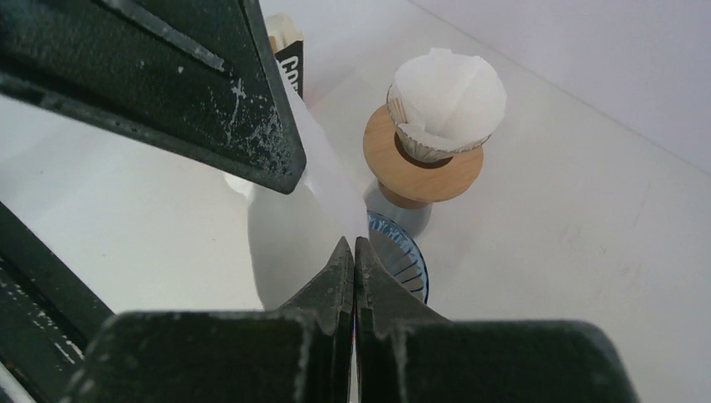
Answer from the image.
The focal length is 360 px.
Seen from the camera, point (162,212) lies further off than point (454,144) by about 16cm.
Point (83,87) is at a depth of 7cm.
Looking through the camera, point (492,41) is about 66cm away.
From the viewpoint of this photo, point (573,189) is 53cm away.
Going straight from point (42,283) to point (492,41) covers 75cm.
